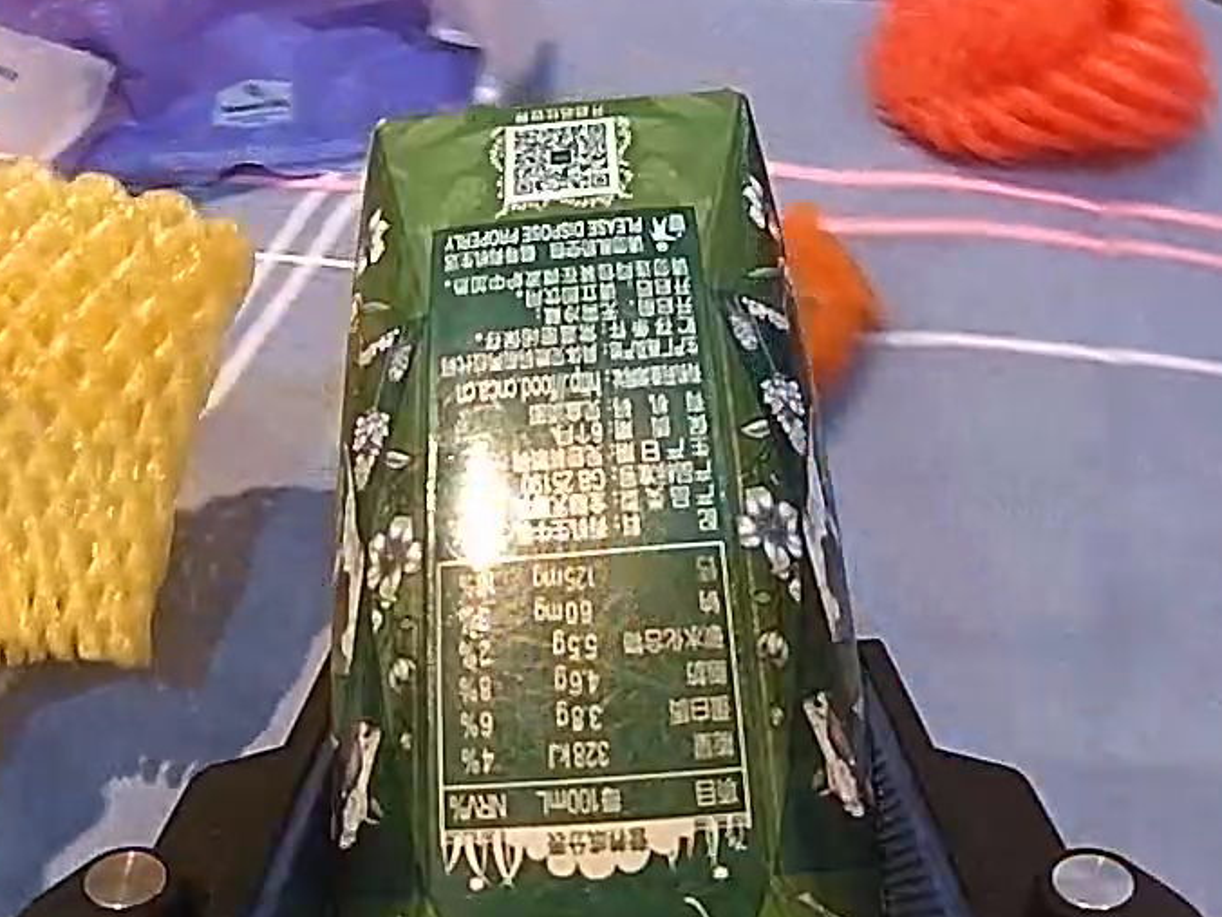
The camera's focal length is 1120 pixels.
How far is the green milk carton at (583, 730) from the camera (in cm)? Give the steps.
Real size ≈ 4.6 cm
Opposite edges: (332, 761), (862, 697)
Size in the image = √((862 - 332)² + (761 - 697)²) = 534 px
Depth = focal length × real size / size in the image = 1120 × 4.6 / 534 = 9.6 cm
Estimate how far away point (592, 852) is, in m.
0.082
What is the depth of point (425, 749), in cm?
8.7
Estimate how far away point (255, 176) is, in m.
0.308
